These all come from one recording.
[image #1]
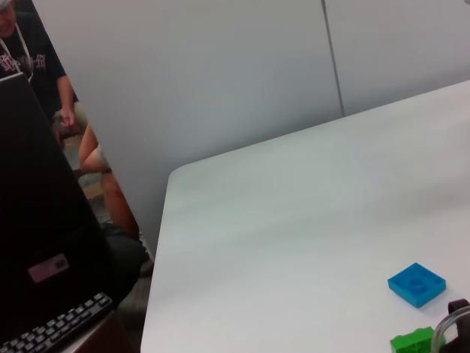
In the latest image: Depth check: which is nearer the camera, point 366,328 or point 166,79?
Point 366,328

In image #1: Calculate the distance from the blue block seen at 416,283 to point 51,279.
Roughly 49.1 centimetres

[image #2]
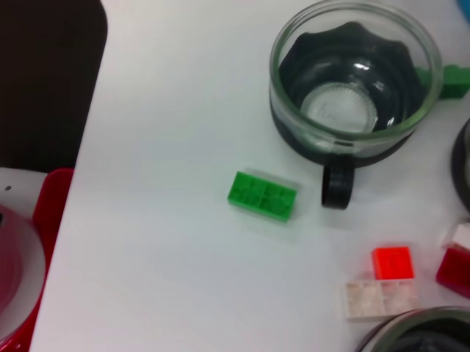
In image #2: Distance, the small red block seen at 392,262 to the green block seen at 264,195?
Roughly 6.8 centimetres

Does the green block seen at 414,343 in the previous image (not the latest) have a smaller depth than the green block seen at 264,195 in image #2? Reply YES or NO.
NO

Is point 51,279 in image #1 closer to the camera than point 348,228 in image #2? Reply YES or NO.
NO

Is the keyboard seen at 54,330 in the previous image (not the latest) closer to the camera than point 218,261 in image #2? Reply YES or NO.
NO

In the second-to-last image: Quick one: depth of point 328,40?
Roughly 67.8 centimetres

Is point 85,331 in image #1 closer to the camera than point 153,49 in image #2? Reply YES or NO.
NO

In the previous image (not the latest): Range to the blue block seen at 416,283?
Roughly 37.5 centimetres

